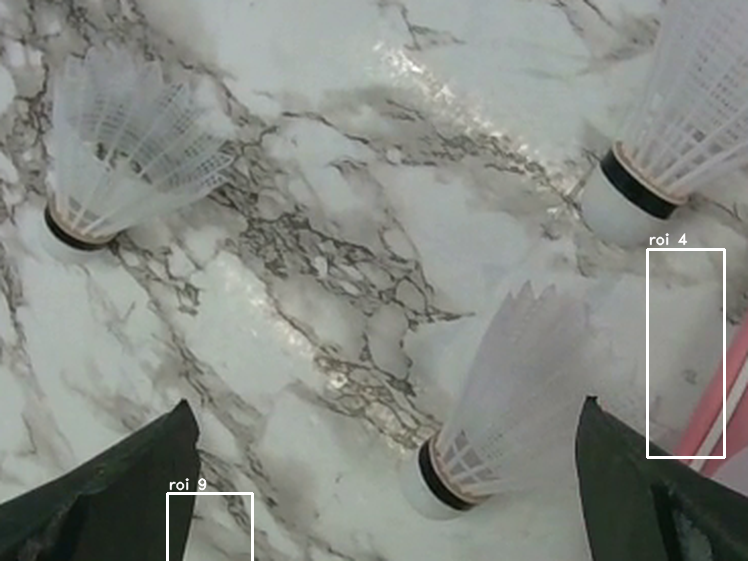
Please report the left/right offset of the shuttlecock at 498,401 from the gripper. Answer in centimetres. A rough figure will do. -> Right: 3 centimetres.
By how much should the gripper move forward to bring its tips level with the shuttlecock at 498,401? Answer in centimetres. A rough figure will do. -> 7 centimetres.
